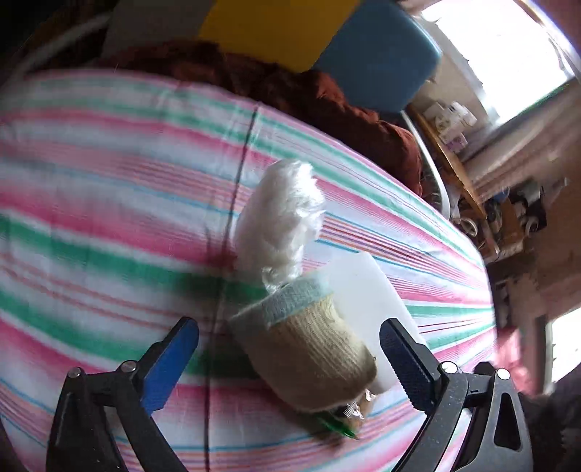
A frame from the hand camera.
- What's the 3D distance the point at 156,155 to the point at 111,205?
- About 5.3 centimetres, straight-line.
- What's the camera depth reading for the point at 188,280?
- Roughly 12.1 centimetres.
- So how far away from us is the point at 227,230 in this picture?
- Estimated at 14.5 centimetres.
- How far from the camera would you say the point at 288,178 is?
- It's roughly 10.9 centimetres from the lens.
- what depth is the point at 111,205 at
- About 10.8 centimetres from the camera.
